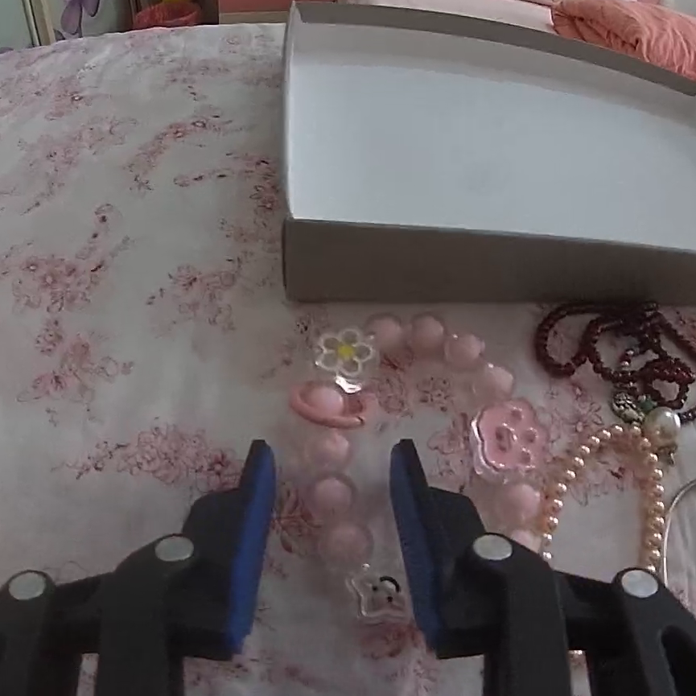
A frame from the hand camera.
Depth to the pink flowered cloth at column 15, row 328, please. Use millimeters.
145mm
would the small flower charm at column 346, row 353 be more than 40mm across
no
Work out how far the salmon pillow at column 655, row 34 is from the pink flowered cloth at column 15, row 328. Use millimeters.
1284mm
